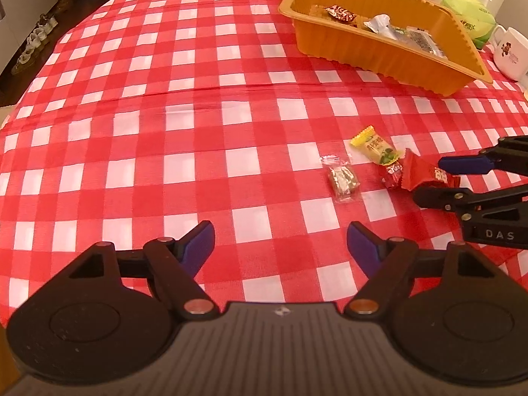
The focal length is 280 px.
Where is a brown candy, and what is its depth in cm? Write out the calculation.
Position in the image: (342, 179)
Opposite edges: (329, 180), (353, 171)
Size in the image = √((353 − 329)² + (180 − 171)²) = 26 px
Actual size ≈ 2.2 cm
Distance from the camera = focal length × actual size ÷ size in the image = 280 × 2.2 ÷ 26 = 23.7 cm
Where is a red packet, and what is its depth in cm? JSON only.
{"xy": [421, 173], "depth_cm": 22.8}
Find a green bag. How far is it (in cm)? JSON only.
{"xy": [463, 5], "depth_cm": 39.1}
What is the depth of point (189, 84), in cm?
28.3
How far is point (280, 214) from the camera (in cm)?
21.8
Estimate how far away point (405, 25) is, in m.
0.411
